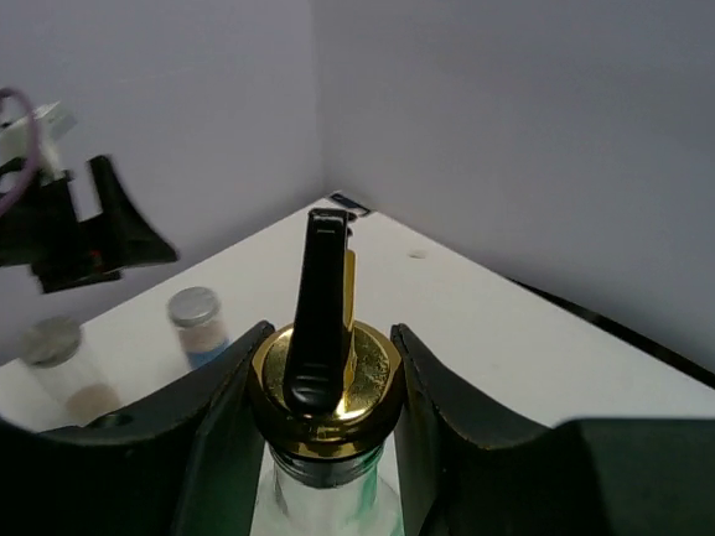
I want to know how far point [592, 395] is from the camera. Report lengths in cm. A rough figure will do. -> Approximately 63 cm
distance from camera to point [319, 107]? Report lengths in cm. A rough figure will do. -> Approximately 96 cm
How far away from the viewer does point [636, 15] sit? Report lengths in cm. A rough figure will do. -> Approximately 54 cm
From the camera, how far is point [574, 42]? Report lengths in cm. A rough figure will do. -> Approximately 60 cm
Using depth, how far is point [10, 391] from point [574, 42]? Report lengths in cm. A rough figure will do. -> Approximately 88 cm
